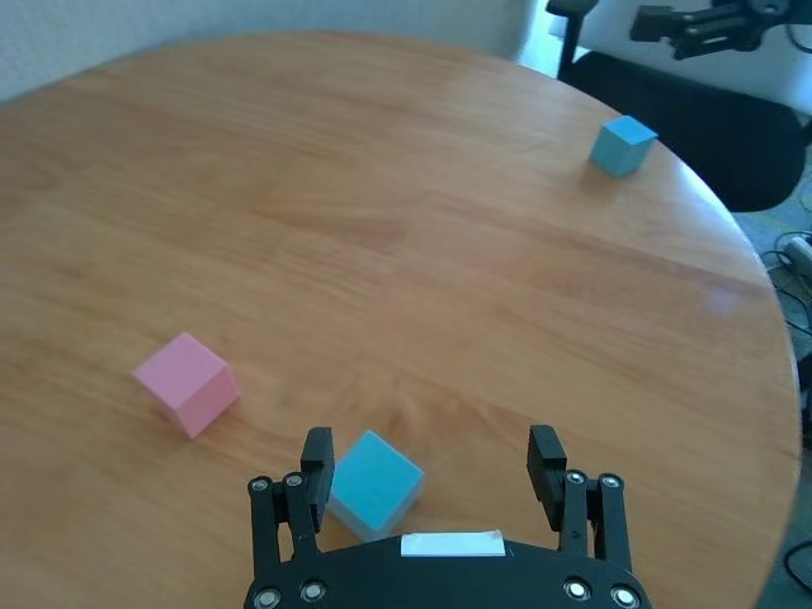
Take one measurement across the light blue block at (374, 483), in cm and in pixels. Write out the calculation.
Real size ≈ 3.8 cm
Opposite edges: (344, 524), (399, 452)
Size in pixels = √((399 − 344)² + (524 − 452)²) = 91 px
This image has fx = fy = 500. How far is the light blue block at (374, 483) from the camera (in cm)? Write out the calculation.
Depth = focal length × real size / size in pixels = 500 × 3.8 / 91 = 20.9 cm
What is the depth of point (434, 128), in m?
0.41
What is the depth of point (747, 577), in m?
0.21
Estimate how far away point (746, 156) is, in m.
1.01
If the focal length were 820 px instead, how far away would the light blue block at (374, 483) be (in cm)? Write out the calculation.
Depth = focal length × real size / size in pixels = 820 × 3.8 / 91 = 34.2 cm
